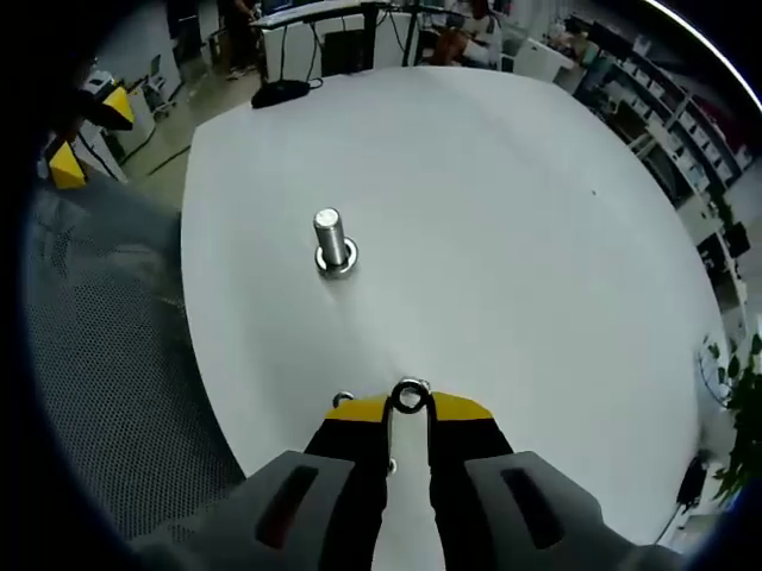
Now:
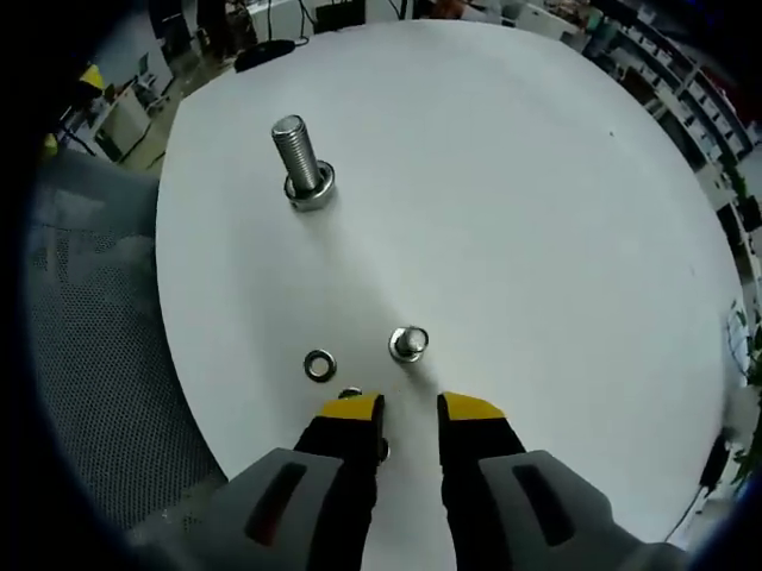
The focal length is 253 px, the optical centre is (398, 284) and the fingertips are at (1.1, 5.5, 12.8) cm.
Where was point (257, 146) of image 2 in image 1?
[278, 194]
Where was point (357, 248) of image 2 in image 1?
[375, 315]
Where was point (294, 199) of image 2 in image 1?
[323, 270]
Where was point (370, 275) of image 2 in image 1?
[385, 338]
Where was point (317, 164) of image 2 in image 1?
[344, 243]
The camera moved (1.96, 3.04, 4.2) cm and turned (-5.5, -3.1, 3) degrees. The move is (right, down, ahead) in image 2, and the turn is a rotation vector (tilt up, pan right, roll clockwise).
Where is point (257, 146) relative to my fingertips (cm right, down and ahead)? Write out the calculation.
Match in image 1: (278, 194)
Lens distortion: too large to triangulate
Estimated depth ≈ 18.5 cm
Right of the camera ≈ -13.3 cm
Down from the camera ≈ -13.1 cm
Offset = (right, down, depth) - fingertips = (-13.3, -13.1, 18.5) - (1.1, 5.5, 12.8) = (-14.4, -18.6, 5.7) cm
Between the fingers? no
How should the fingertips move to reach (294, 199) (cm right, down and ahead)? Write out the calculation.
Match in image 1: (323, 270)
Lens distortion: too large to triangulate
Estimated depth ≈ 15.2 cm
Right of the camera ≈ -6.9 cm
Down from the camera ≈ -5.7 cm
Offset = (right, down, depth) - fingertips = (-6.9, -5.7, 15.2) - (1.1, 5.5, 12.8) = (-8.0, -11.2, 2.4) cm
Between the fingers? no
